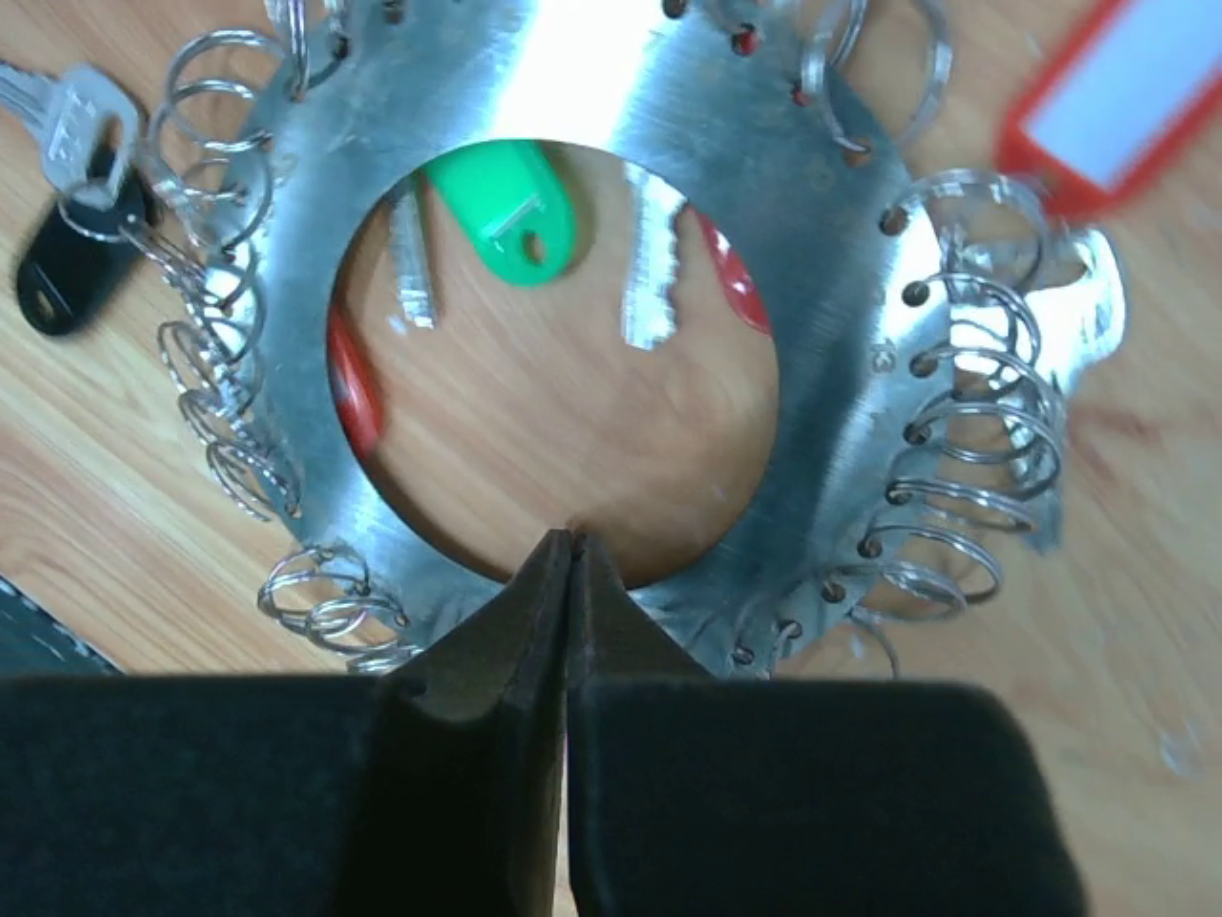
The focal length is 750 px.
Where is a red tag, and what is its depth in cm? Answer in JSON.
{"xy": [1131, 86], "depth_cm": 10.1}
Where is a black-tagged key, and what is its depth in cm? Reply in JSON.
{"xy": [69, 272], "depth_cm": 16.2}
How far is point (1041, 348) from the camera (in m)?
0.12
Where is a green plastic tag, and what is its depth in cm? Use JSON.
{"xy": [503, 191], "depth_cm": 12.8}
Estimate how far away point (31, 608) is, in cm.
20.8
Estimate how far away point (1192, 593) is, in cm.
12.4
